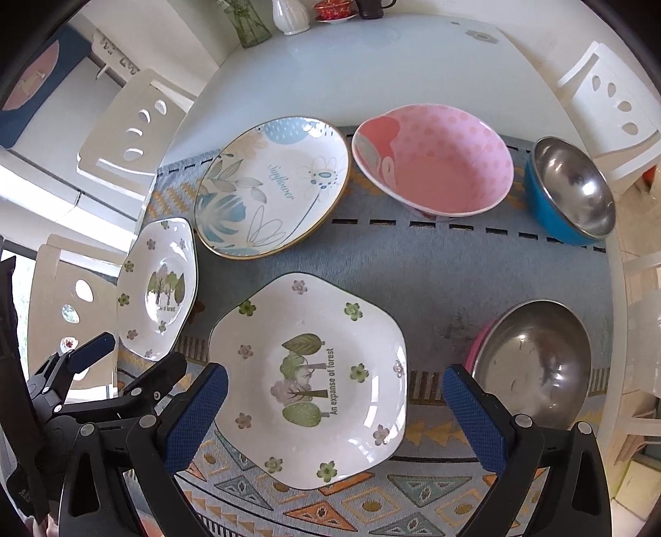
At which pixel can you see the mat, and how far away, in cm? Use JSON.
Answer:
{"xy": [446, 272], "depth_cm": 25.2}

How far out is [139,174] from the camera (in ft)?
1.227

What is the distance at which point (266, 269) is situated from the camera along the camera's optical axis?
0.301 m

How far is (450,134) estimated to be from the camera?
0.767 feet

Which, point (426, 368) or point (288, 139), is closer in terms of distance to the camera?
point (426, 368)

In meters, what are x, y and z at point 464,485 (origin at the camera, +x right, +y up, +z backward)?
(0.147, -0.216, -0.197)

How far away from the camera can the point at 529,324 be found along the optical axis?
0.672 feet

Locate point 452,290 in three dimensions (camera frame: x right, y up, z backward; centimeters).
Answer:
(12.5, 0.2, -24.7)

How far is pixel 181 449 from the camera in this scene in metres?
0.061

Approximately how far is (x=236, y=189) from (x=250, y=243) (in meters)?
0.105

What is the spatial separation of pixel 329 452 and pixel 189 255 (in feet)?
1.011

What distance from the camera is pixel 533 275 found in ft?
0.740

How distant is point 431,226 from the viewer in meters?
0.265

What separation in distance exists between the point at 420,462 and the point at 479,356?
14.1 cm

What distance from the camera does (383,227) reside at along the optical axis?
0.911ft

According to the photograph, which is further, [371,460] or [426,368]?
[426,368]

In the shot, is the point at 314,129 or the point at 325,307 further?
the point at 314,129

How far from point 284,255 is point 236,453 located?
261 mm
